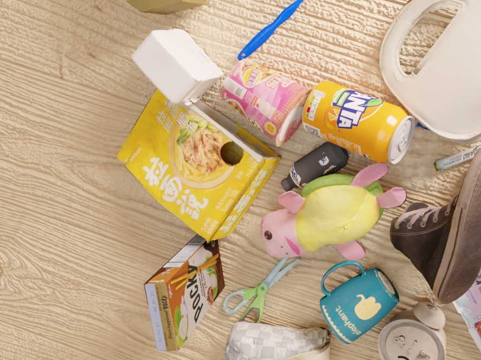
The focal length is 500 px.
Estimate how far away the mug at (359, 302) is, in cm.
76.8
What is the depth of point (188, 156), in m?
0.727
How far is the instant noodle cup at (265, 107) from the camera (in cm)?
71.5
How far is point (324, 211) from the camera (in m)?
0.694
